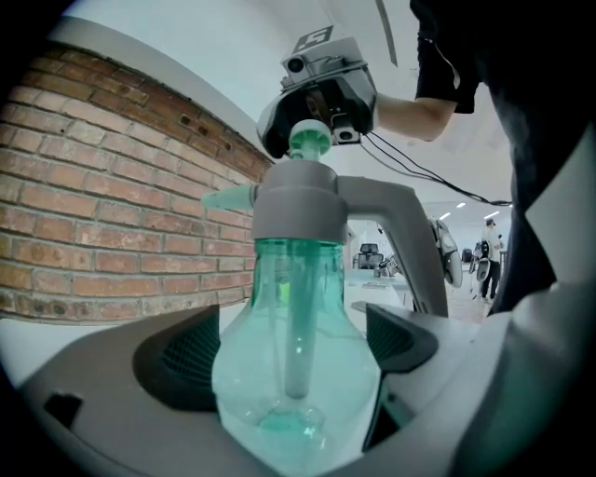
If I'm looking through this camera, how far away is the spot at pixel (292, 266) in centimeters? Number only. Answer: 6.1
Is the spot at pixel (210, 234) nearer to the point the photo was taken from than the spot at pixel (304, 297)? Reply YES or NO. Answer: NO
Checking: how far is the spot at pixel (200, 129) from my camera right now in centimeters? Number only. Answer: 36.8
How far away from the viewer does the spot at pixel (187, 127) sit in centimeters? Number only. Answer: 32.7
